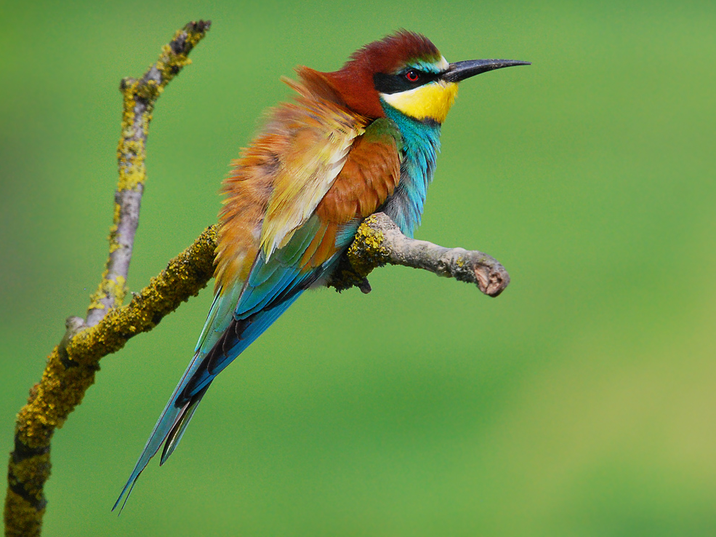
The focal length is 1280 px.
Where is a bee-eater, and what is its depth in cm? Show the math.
Location: (315, 196)
Opposite edges: (113, 507), (427, 41)
Size in the image = sqrt((427 - 113)**2 + (507 - 41)**2) = 562 px
Actual size ~ 24.0 cm
Depth = focal length * actual size / size in the image = 1280 * 24.0 / 562 = 54.7 cm
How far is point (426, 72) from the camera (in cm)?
62.6
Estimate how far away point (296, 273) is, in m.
0.539
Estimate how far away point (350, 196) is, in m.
0.541
